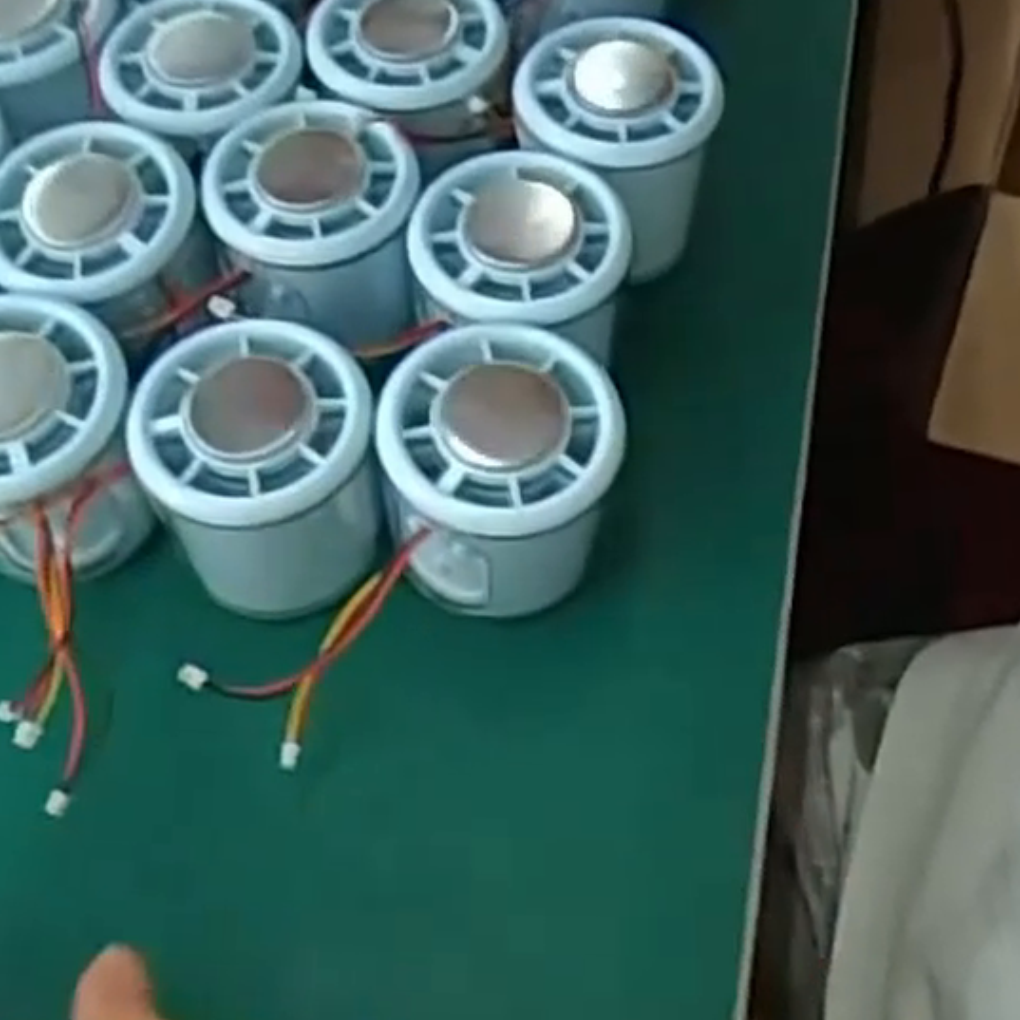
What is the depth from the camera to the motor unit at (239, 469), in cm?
34.7
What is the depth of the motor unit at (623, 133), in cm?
39.5
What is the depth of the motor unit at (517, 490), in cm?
33.9
